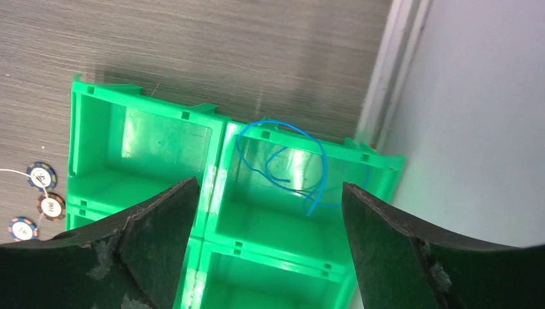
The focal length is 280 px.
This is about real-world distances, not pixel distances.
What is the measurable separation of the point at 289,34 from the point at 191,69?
0.380 ft

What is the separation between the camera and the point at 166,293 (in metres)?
0.11

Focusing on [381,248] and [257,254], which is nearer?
[381,248]

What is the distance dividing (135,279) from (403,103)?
1.010ft

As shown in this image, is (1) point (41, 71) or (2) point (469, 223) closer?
(2) point (469, 223)

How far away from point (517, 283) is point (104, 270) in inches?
3.39

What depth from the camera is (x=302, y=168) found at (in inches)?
13.03

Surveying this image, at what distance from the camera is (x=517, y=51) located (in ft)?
0.56

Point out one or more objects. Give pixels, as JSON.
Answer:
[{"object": "thin blue cable", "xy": [283, 165]}]

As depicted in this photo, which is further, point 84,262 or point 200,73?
point 200,73

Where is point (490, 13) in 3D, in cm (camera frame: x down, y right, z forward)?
(-10.3, 15.8, 20.1)

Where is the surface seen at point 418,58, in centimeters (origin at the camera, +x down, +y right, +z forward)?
(-10.2, 15.2, 29.0)

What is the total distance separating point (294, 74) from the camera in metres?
0.31

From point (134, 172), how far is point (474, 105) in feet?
1.17

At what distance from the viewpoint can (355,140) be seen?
0.32 m

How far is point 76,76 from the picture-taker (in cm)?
31.3

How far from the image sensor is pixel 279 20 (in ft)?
0.96

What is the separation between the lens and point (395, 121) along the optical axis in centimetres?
32.5
